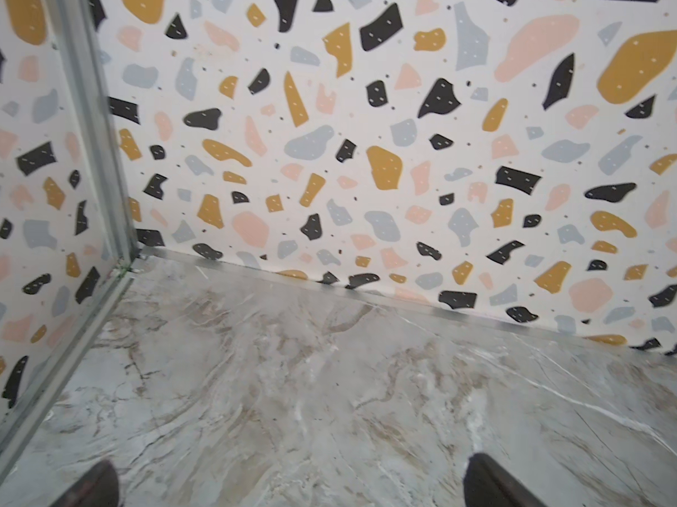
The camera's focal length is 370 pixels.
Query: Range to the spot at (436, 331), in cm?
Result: Maybe 55.1 cm.
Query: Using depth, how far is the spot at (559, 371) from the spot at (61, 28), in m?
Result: Approximately 0.717 m.
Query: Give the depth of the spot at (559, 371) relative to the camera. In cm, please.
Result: I'd say 54.5 cm.
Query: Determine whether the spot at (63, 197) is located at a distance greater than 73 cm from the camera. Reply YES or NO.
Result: NO
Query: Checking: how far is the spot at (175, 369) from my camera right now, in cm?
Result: 41.6 cm, roughly.
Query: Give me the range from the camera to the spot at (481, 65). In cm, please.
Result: About 41.4 cm from the camera.
